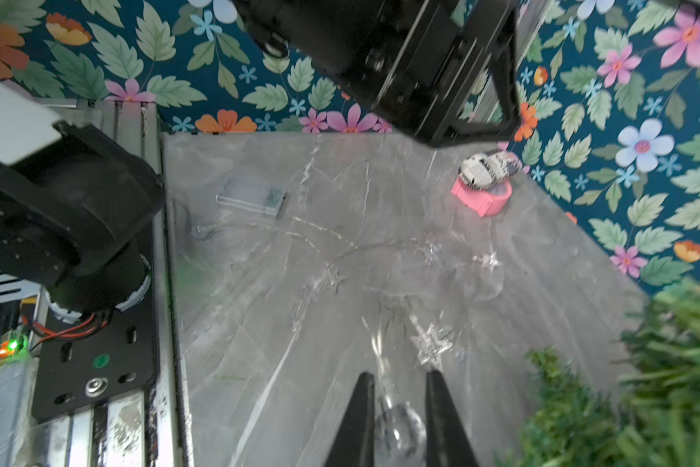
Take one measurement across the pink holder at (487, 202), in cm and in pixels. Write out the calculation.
True span ≈ 9.1 cm
Opposite edges: (456, 196), (507, 199)
Apparent span = √((507 − 456)² + (199 − 196)²) = 51 px
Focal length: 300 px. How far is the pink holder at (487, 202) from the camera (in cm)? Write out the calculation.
Depth = focal length × true span / apparent span = 300 × 9.1 / 51 = 53.5 cm
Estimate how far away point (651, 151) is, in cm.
55.7
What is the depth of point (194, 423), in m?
0.249
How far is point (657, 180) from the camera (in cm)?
55.6
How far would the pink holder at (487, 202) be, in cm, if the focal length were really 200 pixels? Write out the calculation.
Depth = focal length × true span / apparent span = 200 × 9.1 / 51 = 35.7 cm
